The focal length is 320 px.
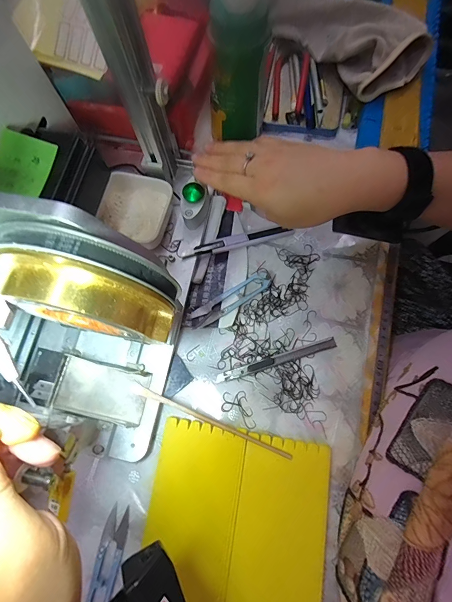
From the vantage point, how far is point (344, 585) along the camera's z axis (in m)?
0.248

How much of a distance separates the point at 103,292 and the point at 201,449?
0.200 m

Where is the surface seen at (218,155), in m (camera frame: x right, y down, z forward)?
(-0.008, -0.149, 0.333)

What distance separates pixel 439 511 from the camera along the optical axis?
196 millimetres

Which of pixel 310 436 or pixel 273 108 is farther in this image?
pixel 273 108

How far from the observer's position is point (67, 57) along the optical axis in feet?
1.034

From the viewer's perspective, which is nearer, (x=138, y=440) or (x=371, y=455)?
(x=371, y=455)

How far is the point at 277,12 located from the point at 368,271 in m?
0.385

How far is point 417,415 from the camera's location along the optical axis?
250mm

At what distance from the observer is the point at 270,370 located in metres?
0.342

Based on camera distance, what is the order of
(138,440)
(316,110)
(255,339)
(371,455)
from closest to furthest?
(371,455)
(138,440)
(255,339)
(316,110)

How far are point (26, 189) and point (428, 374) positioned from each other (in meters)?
0.372

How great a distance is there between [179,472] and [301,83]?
497mm

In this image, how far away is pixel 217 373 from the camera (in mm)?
342

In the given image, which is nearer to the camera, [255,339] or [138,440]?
[138,440]

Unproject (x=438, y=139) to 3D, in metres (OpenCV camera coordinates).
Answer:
(0.733, -0.558, 1.124)

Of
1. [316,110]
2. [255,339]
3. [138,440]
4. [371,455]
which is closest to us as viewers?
[371,455]

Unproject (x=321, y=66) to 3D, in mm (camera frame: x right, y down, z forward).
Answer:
(132, -322, 447)

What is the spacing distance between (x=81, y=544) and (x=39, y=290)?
26.7cm

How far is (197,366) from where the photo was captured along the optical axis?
1.139 feet

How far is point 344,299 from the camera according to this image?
1.178ft

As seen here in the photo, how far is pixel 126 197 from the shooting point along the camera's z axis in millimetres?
379

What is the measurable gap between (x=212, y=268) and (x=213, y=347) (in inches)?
3.58
